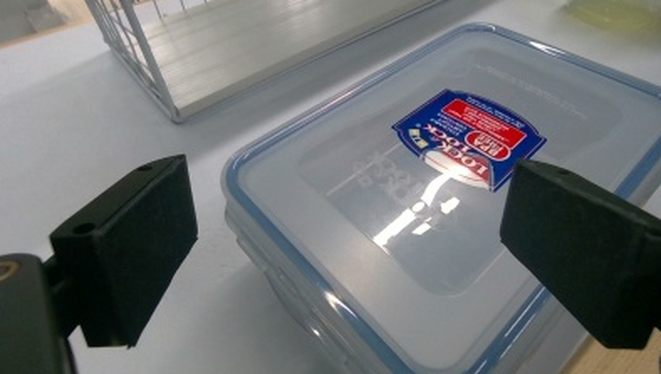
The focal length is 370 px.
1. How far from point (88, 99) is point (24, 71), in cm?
8.9 centimeters
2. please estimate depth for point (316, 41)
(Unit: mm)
314 millimeters
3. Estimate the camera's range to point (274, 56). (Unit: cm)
30.1 centimeters
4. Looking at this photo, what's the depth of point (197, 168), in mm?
242 millimeters
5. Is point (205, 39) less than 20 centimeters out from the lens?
no
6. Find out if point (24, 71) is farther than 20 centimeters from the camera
yes
